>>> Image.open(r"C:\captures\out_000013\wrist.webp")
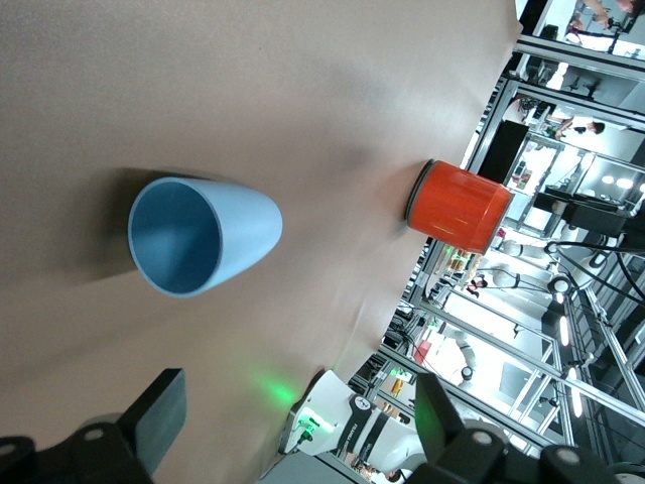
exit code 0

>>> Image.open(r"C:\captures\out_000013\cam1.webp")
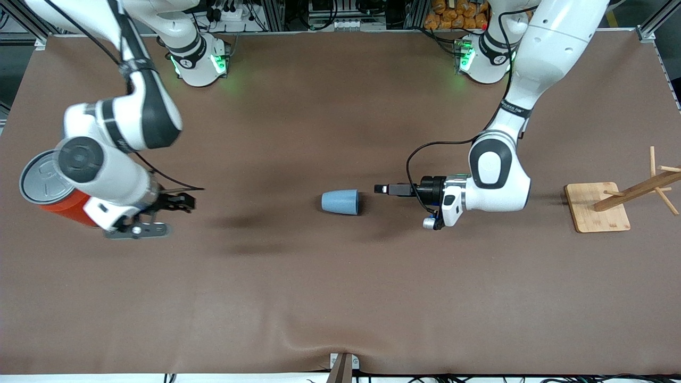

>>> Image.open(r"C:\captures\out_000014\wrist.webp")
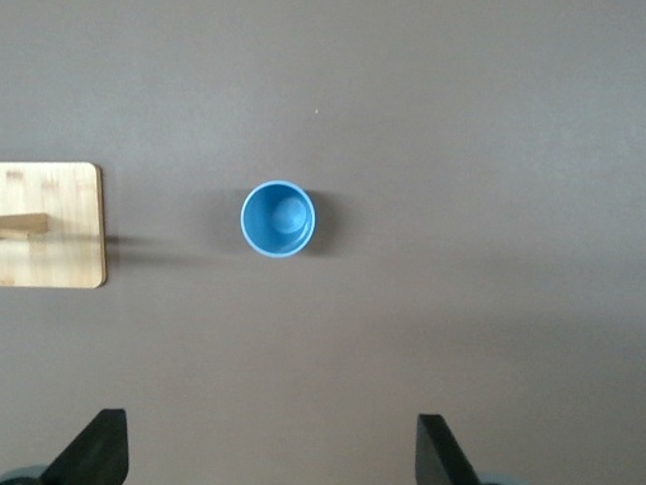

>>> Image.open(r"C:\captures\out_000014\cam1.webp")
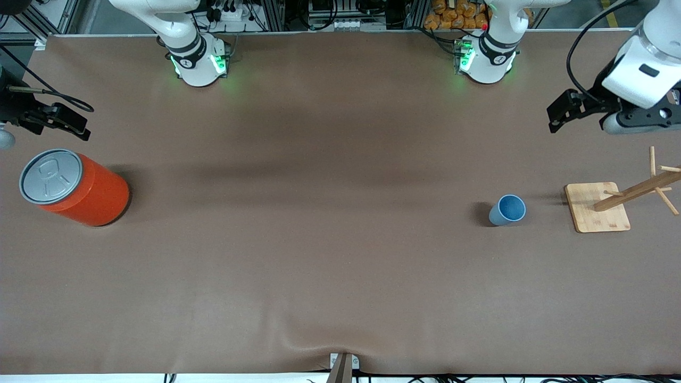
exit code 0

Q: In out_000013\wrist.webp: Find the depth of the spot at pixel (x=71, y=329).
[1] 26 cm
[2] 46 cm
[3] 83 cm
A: 1
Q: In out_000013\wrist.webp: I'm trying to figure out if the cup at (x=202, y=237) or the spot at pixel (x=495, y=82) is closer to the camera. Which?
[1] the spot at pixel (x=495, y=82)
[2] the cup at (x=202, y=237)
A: 2
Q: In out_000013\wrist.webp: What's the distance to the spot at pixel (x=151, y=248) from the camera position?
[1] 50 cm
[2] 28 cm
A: 2
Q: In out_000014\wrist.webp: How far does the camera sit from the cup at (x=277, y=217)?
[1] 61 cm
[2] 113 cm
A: 1
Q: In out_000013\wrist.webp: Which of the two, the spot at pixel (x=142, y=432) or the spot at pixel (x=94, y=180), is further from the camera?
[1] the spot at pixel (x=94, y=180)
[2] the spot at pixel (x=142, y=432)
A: 1
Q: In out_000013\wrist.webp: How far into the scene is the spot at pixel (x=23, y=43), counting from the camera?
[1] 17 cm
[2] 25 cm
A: 1
